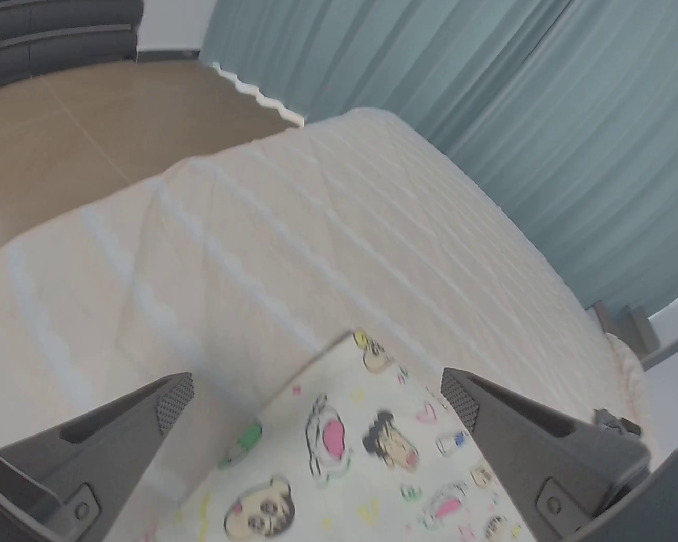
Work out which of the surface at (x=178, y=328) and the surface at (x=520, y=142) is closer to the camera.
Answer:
surface at (x=178, y=328)
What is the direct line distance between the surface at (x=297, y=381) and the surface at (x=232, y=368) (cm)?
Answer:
4.9
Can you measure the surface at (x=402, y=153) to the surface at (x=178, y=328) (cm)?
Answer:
65.1
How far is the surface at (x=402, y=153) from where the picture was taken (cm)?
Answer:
64.1
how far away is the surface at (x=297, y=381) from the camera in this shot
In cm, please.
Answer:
19.3
